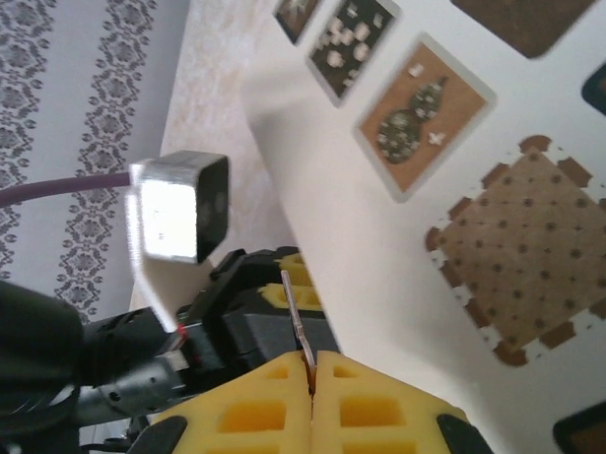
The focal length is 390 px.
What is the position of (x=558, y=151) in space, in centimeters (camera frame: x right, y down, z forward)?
(5.5, -1.6, 8.2)

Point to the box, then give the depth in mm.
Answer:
(527, 253), 85 mm

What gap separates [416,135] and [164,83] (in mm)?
661

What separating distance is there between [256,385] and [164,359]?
9.9cm

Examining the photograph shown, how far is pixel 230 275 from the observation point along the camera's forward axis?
19.6cm

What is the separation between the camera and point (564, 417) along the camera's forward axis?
75 mm

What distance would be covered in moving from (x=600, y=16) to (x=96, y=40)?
0.70 meters

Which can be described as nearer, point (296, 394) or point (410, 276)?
point (296, 394)

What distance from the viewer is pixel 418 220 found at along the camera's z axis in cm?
11.2

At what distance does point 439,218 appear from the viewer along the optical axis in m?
0.10

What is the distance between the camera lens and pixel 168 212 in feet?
0.51

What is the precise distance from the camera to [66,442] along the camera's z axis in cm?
20.9

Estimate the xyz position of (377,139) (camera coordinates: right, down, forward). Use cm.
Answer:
(2.5, -2.9, 12.8)

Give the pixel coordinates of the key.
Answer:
(297, 317)

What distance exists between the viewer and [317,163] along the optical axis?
0.15 metres

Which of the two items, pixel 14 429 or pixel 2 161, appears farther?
pixel 2 161

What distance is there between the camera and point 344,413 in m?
0.07

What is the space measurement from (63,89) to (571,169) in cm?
69.9

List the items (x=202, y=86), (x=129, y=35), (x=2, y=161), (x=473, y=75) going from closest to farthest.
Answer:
(x=473, y=75), (x=202, y=86), (x=2, y=161), (x=129, y=35)
